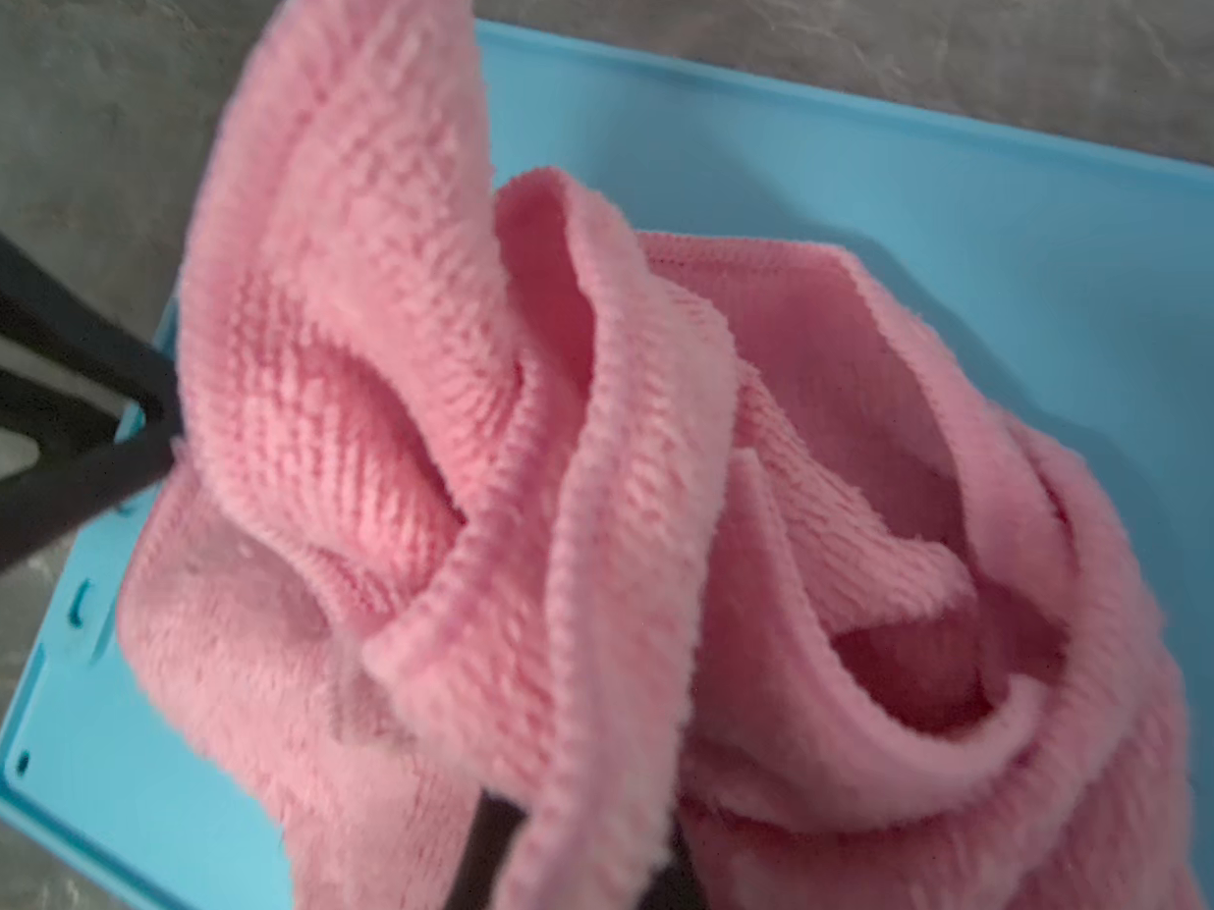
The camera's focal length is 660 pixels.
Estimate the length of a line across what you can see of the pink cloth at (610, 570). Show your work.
Actual size ≈ 13.4 cm
Edges: (296, 881), (888, 297)
Size in the image = √((888 - 296)² + (881 - 297)²) = 832 px
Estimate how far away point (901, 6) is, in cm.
14.0
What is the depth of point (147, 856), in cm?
13.7
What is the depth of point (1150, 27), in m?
0.129
